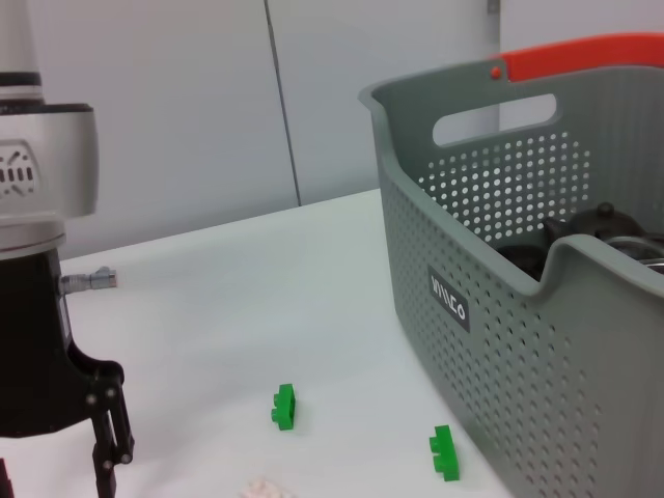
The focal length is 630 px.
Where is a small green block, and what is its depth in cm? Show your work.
Pixel: (284, 398)
Endpoints: (283, 385), (283, 430)
Apparent size = 430 − 385 = 45 px
Physical size ≈ 3.2 cm
Depth = focal length × physical size ÷ apparent size = 630 × 3.2 ÷ 45 = 44.8 cm
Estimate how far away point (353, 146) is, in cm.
77.7
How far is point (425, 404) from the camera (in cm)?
43.9
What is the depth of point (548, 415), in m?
0.291
